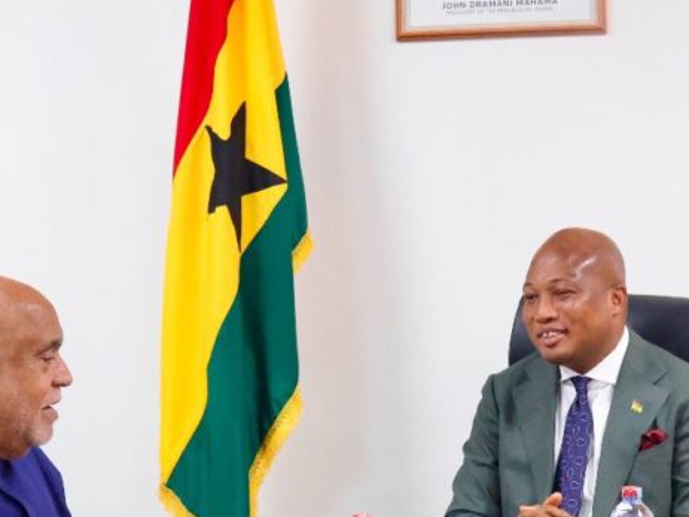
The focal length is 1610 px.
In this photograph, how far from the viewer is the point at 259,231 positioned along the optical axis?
14.1 feet

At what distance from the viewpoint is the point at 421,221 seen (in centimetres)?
449

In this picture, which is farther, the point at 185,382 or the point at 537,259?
the point at 185,382

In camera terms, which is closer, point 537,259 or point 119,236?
point 537,259

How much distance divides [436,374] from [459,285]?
258 millimetres

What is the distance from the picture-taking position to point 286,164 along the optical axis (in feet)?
14.2

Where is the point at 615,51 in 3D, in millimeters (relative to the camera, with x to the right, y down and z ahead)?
(727, -556, 4354)

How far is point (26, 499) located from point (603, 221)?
2.17 m

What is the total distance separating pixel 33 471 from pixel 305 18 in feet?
6.84

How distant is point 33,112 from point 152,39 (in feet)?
1.38

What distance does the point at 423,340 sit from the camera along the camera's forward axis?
178 inches

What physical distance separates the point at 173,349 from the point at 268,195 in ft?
1.57

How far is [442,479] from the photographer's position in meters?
4.50

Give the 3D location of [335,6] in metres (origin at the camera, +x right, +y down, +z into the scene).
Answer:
(-0.03, -0.70, 4.51)

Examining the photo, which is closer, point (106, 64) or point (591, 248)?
point (591, 248)

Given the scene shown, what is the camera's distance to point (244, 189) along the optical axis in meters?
4.28

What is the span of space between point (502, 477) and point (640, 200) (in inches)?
47.0

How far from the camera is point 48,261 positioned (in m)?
4.72

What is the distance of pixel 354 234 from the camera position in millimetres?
4538

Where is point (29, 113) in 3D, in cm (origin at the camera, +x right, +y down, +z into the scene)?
(-93, -42, 470)

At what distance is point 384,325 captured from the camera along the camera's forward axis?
453cm
